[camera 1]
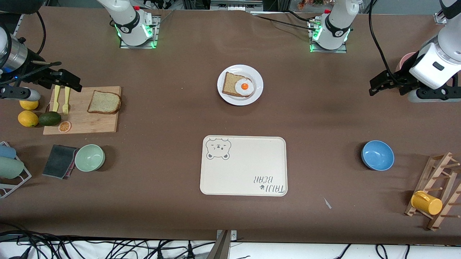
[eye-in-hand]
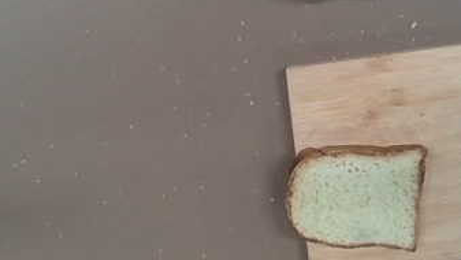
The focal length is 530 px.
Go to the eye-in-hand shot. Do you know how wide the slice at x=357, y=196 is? 139 mm.
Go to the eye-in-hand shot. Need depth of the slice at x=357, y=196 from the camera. 553 mm.
